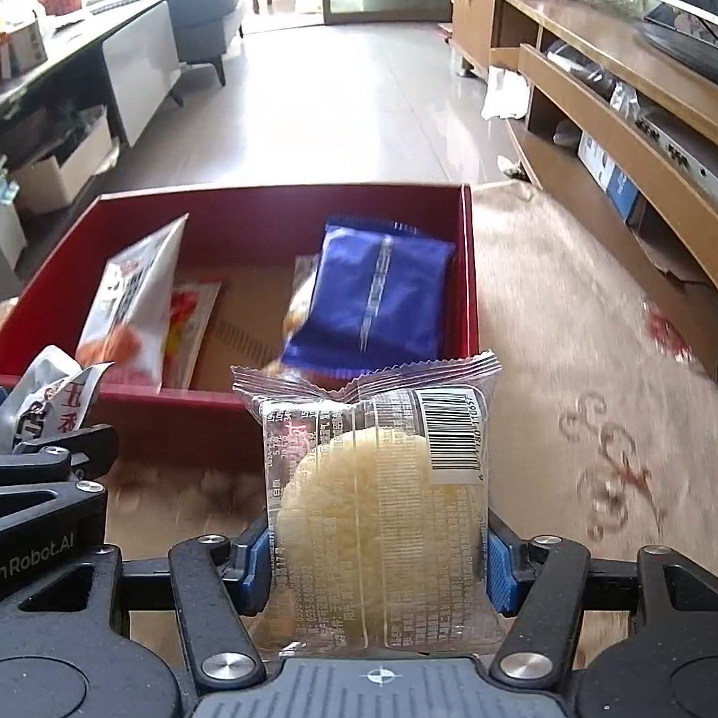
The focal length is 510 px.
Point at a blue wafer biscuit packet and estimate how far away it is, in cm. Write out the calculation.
Pixel: (379, 283)
Endpoints: (314, 288), (442, 317)
Apparent span = √((442 − 314)² + (317 − 288)²) = 131 px
True span ≈ 6.5 cm
Distance from the camera = focal length × true span ÷ apparent span = 510 × 6.5 ÷ 131 = 25.3 cm
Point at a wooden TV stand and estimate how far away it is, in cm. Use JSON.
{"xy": [507, 27], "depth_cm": 94.6}
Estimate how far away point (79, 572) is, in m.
0.08
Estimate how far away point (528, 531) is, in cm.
23.7
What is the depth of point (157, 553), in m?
0.23
